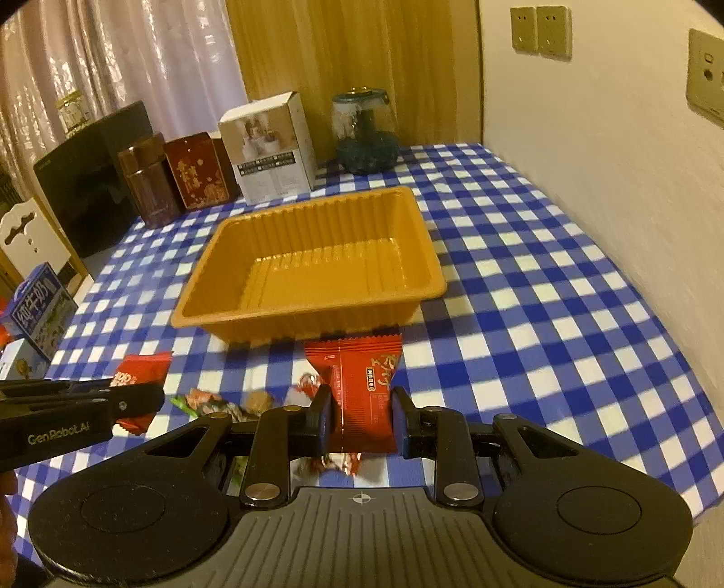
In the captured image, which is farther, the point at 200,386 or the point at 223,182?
the point at 223,182

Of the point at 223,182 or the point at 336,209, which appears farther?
the point at 223,182

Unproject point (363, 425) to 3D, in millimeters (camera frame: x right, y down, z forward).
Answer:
(1, 44, 127)

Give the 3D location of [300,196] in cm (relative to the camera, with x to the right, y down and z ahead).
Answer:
(-11.2, -21.4, 59.1)

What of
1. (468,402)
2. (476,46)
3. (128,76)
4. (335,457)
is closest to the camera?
(335,457)

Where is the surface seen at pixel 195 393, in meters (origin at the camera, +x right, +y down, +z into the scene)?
(-0.157, 0.076, 0.286)

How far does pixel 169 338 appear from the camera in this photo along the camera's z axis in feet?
1.254

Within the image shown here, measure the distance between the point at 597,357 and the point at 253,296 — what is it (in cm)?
40.3

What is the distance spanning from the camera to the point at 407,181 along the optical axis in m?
0.578

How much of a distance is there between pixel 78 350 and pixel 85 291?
0.964m

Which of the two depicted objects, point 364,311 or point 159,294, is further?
point 159,294

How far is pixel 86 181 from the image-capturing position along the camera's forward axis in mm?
661

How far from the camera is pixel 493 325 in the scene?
327 millimetres

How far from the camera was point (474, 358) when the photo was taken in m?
0.303

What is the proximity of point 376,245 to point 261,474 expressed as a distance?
16.02 inches

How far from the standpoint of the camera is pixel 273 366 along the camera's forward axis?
33.2cm

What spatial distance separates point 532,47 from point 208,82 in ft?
4.471

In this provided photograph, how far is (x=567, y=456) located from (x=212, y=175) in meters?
0.691

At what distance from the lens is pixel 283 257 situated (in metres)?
0.464

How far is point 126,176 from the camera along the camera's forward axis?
20.85 inches

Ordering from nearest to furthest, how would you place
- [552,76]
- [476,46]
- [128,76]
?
1. [552,76]
2. [476,46]
3. [128,76]

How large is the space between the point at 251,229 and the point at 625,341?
0.489 metres

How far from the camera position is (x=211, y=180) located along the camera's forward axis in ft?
1.936
